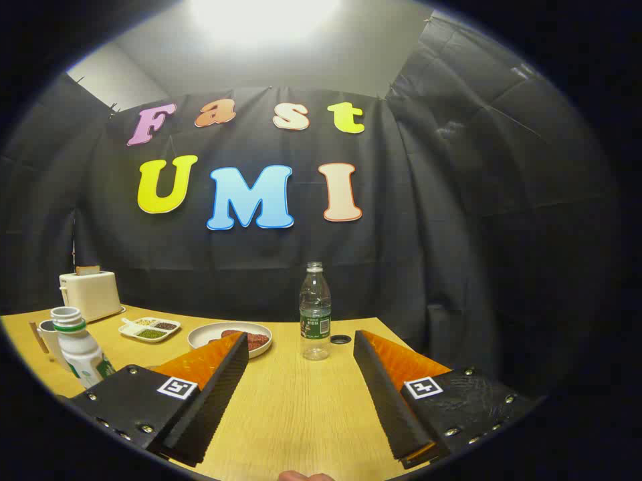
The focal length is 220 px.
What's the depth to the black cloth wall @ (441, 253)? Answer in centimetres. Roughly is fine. The black cloth wall @ (441, 253) sits about 75 centimetres away.
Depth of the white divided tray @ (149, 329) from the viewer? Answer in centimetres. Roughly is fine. Depth: 39 centimetres.
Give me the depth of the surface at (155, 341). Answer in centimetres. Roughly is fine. It's roughly 35 centimetres from the lens.
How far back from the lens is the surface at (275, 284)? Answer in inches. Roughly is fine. Looks like 31 inches.
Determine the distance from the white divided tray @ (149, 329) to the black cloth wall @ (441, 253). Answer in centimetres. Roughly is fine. About 99 centimetres, straight-line.
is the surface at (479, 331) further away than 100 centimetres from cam No
